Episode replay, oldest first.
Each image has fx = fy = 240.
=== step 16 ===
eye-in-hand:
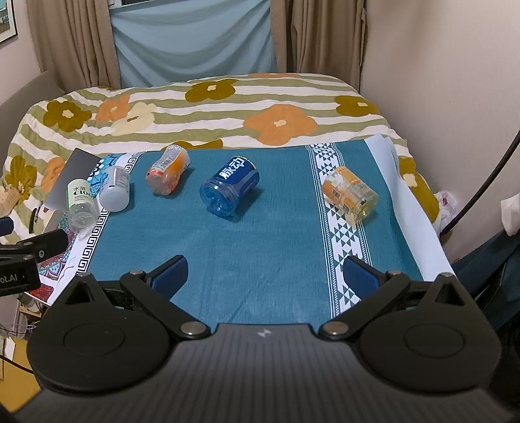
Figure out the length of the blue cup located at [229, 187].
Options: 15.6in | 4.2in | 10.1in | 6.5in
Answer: 4.2in
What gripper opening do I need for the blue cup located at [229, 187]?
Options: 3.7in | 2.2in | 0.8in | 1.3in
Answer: 2.2in
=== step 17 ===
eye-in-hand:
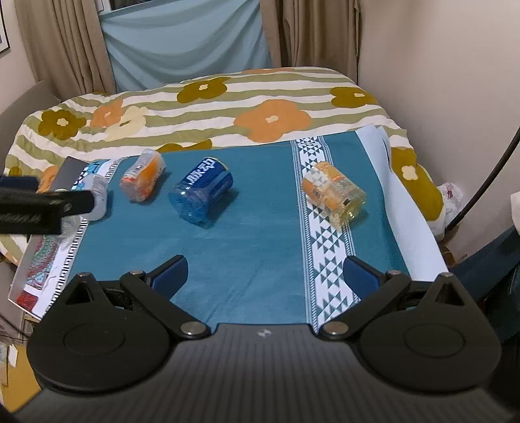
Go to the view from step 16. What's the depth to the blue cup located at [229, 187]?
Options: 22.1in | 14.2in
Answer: 14.2in
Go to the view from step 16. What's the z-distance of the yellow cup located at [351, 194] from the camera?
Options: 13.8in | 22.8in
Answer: 13.8in
